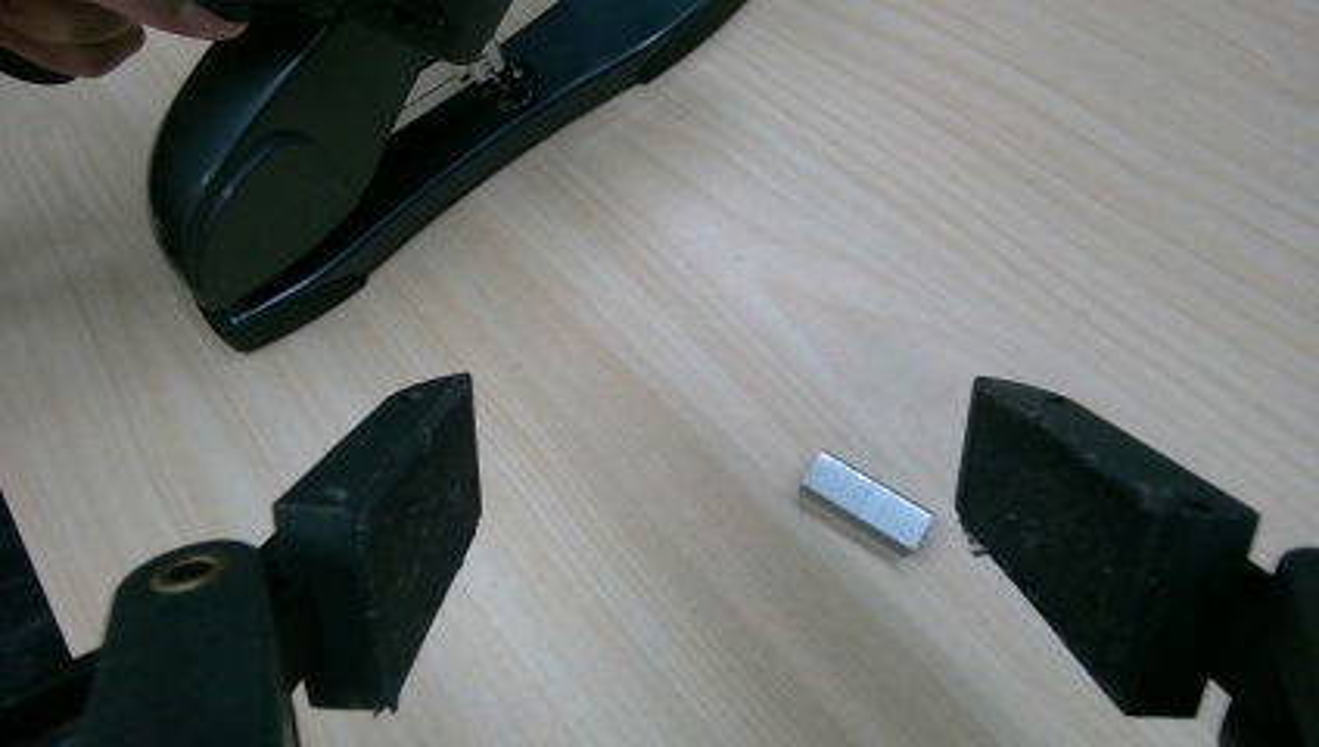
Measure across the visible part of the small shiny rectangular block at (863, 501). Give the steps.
Actual size ≈ 3.4 cm
Edge pixels: (809, 469), (921, 536)
Size in pixels = √((921 − 809)² + (536 − 469)²) = 131 px
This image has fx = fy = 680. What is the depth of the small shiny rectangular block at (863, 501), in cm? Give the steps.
Distance = focal length × actual size ÷ size in pixels = 680 × 3.4 ÷ 131 = 17.6 cm
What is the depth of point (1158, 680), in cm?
6.8
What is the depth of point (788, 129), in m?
0.245
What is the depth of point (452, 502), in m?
0.086
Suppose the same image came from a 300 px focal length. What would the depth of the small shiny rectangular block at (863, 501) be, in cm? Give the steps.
Distance = focal length × actual size ÷ size in pixels = 300 × 3.4 ÷ 131 = 7.8 cm
